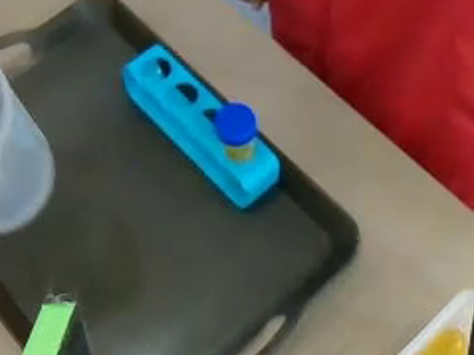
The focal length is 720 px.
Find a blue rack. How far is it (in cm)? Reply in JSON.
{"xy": [163, 88], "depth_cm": 64.6}
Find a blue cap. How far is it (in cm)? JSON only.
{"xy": [235, 118], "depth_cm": 56.8}
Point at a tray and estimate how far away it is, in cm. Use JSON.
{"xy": [191, 284], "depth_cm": 61.3}
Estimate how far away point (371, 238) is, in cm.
64.0
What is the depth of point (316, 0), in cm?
72.3
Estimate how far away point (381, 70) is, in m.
0.69
